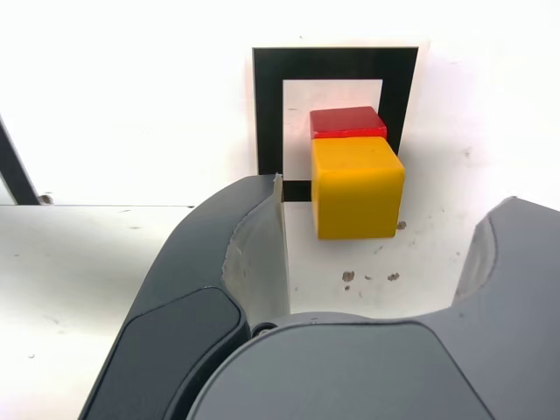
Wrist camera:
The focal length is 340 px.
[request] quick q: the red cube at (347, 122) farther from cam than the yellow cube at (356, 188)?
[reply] Yes.
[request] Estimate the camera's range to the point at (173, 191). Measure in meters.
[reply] Approx. 0.254 meters.
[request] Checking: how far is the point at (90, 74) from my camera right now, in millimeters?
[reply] Approx. 209 millimeters.
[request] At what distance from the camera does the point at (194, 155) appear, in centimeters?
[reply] Approx. 23.8 centimeters.
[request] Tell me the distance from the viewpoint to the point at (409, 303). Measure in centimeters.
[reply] Approx. 31.6 centimeters.
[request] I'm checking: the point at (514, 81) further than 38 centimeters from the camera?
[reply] No.
